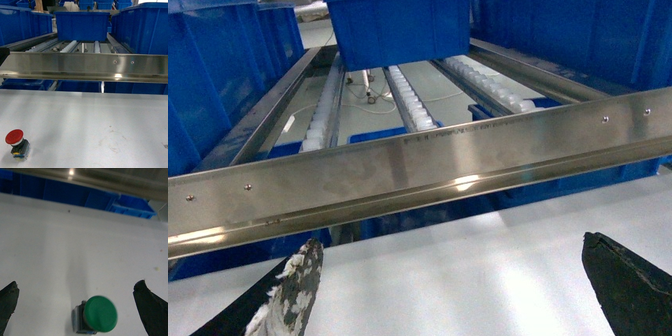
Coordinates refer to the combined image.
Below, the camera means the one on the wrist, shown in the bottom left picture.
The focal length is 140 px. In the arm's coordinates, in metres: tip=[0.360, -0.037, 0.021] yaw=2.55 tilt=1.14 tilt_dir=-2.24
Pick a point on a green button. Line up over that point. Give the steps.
Green button: pixel (99, 315)
Spot straight below the gripper: (55, 318)
Error right in the picture ≈ 0.037 m
Error up in the picture ≈ -0.009 m, ignoring height (the point only appears above the landing spot because of the viewpoint)
Picture right, in the arm's axes = (cos(yaw), sin(yaw)) = (cos(2.55), sin(2.55)) = (-0.830, 0.558)
Picture up, in the arm's axes = (-sin(yaw), cos(yaw)) = (-0.558, -0.830)
Move = error right × picture right + error up × picture up = 0.037 × (-0.830, 0.558) + (-0.009) × (-0.558, -0.830) = (-0.026, 0.028) m
New position = tip + move = (0.360, -0.037) + (-0.026, 0.028) = (0.334, -0.009) m
Length of the move = √((-0.026)² + 0.028²) = 0.038 m
Lined up already (within 0.02 m)? 0.038 ≥ 0.02, so no
